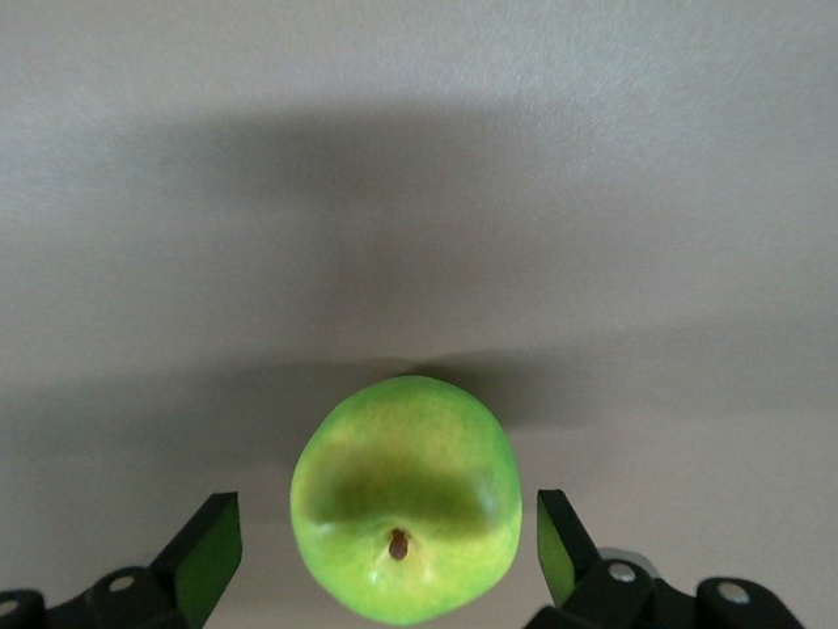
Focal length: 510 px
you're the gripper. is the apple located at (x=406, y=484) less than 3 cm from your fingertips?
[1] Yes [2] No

1

